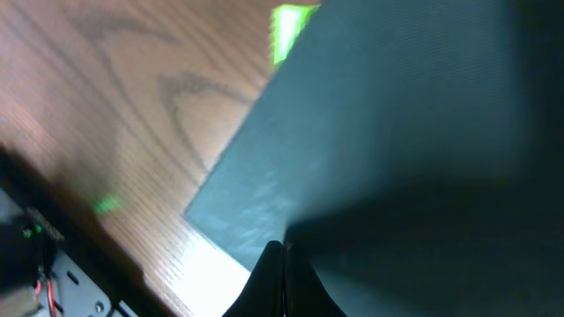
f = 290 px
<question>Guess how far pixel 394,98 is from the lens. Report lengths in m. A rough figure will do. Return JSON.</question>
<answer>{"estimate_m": 0.17}</answer>
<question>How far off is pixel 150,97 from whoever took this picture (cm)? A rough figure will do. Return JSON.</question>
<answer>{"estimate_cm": 23}</answer>
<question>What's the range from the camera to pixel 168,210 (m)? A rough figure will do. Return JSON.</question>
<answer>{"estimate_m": 0.24}</answer>
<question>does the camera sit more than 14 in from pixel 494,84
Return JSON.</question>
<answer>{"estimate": false}</answer>
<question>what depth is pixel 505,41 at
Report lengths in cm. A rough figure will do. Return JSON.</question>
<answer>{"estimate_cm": 15}</answer>
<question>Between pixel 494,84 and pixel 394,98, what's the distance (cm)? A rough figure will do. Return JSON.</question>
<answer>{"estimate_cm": 5}</answer>
